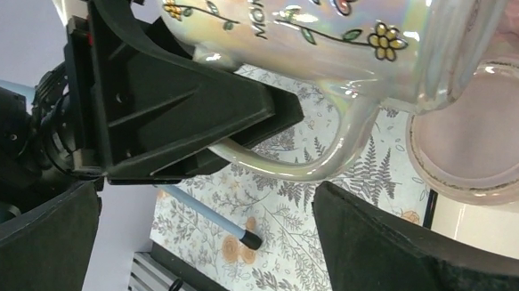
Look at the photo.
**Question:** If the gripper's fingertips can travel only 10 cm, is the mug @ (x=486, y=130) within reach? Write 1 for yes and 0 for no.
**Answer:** 0

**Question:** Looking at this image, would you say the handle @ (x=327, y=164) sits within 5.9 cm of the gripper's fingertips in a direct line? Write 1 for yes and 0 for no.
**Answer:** 1

